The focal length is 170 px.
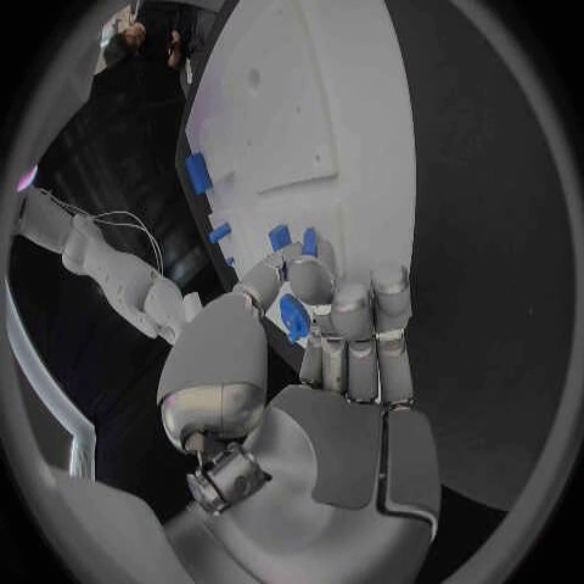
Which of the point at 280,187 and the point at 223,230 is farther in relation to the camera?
the point at 223,230

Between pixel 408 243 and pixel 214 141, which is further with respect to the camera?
pixel 214 141

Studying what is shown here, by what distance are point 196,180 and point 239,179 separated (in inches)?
4.76

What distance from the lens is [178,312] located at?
0.964ft

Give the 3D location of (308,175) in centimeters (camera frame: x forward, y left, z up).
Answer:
(11.1, -1.0, 6.9)

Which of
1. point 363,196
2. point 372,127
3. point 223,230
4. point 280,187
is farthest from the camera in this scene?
point 223,230

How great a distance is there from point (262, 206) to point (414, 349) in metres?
0.202

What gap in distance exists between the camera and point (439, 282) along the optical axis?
0.085 meters

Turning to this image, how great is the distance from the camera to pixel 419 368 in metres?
0.129

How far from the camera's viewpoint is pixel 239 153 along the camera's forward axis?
164 millimetres

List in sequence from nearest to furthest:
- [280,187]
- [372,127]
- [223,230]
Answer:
[372,127] → [280,187] → [223,230]

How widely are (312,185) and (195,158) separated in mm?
247

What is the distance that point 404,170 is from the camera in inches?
2.80

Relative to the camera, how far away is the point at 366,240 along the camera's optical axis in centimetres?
11.2

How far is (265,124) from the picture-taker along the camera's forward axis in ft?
0.365

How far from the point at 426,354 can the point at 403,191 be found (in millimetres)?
112

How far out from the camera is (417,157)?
64 mm

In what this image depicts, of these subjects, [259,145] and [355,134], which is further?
[259,145]

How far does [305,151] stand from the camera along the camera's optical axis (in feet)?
0.331

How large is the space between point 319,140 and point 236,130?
11.2 centimetres

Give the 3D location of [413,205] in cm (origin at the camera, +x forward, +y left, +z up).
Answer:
(7.7, -6.8, 4.1)

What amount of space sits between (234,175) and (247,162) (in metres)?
0.058

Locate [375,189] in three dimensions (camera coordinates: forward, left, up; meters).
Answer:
(0.089, -0.050, 0.052)
